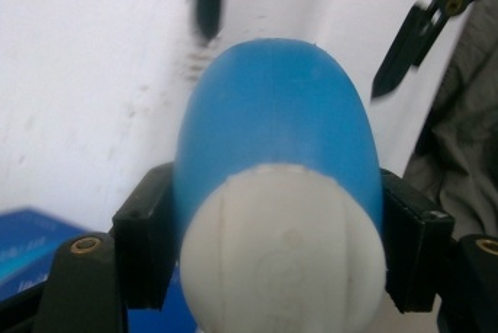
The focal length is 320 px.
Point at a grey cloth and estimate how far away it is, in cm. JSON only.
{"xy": [476, 163], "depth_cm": 42.4}
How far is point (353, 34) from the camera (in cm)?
31.3
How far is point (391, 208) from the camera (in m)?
0.082
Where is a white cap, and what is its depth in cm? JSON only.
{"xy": [285, 271], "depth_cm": 5.7}
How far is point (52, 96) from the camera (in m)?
0.355
